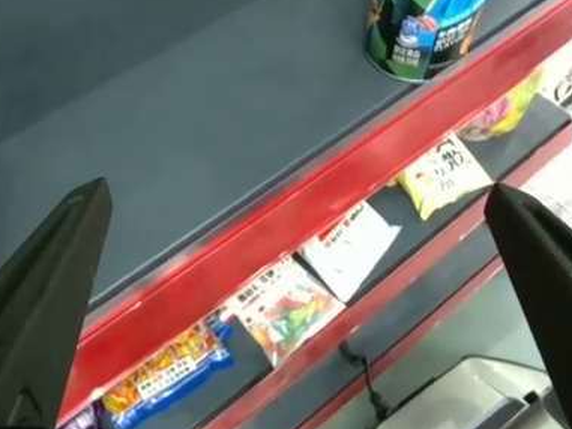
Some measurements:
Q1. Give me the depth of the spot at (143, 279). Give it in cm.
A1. 24.9 centimetres

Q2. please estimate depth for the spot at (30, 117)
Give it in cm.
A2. 31.5 centimetres

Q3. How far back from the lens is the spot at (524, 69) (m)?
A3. 0.358 metres

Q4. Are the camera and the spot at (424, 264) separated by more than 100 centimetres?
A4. nope

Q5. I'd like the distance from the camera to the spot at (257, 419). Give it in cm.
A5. 96.2 centimetres

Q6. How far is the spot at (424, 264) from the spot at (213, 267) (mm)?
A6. 528 millimetres

